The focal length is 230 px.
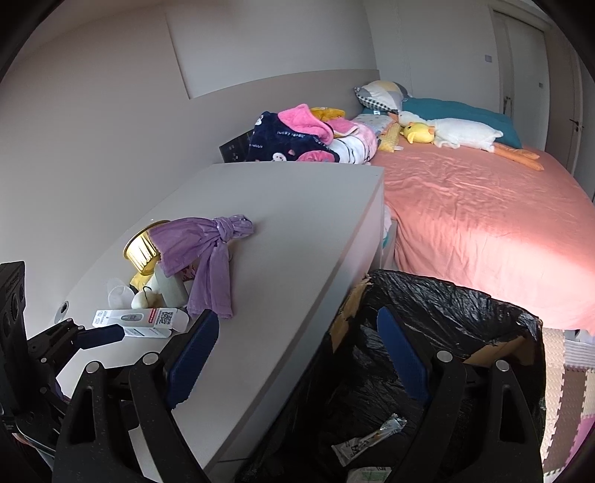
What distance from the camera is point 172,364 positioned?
0.068m

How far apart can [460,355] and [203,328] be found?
0.453m

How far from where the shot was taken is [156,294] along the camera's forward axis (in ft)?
0.790

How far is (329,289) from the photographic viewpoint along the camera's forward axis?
9.43 inches

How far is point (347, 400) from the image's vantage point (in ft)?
1.177

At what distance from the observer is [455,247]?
0.677 metres

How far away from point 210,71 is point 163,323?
69.3 cm

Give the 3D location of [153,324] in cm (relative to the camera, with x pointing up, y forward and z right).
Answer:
(-7.7, 19.3, -15.1)

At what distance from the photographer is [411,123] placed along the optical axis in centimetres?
117.7

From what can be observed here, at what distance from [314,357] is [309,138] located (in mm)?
555

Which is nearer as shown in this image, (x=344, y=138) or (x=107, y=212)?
(x=107, y=212)

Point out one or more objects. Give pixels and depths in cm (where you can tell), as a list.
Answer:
- small bottle (366, 476)
- black-lined bin (465, 320): 26.6 cm
- pink sheet (483, 208): 65.5 cm
- wrapper (372, 438): 28.1 cm

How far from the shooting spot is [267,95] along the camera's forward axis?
0.726 m

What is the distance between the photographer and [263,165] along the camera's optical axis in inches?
19.94

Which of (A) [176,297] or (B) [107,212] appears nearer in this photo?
(A) [176,297]

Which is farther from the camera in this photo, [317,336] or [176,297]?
[317,336]

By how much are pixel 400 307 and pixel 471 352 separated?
0.611 ft

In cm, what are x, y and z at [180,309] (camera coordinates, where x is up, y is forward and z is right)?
(-6.3, 21.3, -12.5)
